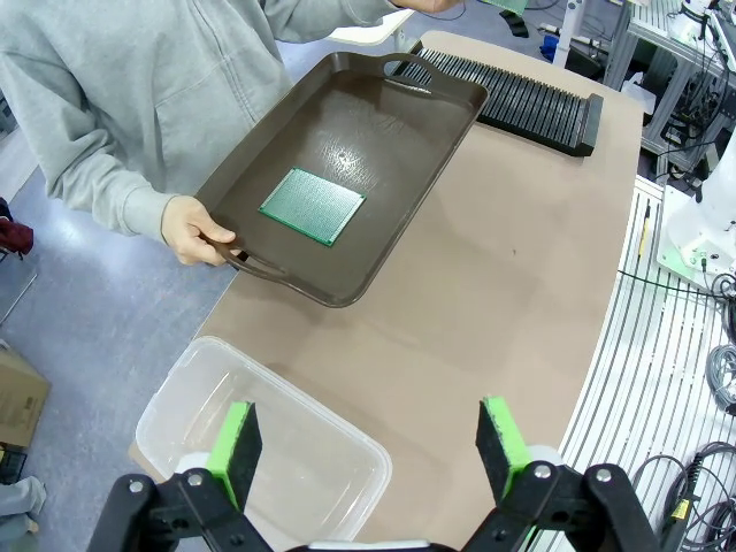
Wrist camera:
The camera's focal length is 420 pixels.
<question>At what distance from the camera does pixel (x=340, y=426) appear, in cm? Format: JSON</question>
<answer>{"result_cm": 48}</answer>
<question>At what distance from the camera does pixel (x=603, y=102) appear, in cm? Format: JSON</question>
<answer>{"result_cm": 80}</answer>
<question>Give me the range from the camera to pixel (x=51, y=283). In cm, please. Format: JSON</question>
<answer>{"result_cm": 174}</answer>
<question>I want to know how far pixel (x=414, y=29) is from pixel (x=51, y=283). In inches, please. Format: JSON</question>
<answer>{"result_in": 104}</answer>
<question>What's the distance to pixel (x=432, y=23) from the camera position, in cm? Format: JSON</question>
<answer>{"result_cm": 236}</answer>
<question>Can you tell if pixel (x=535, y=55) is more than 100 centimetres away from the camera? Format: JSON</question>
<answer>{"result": true}</answer>
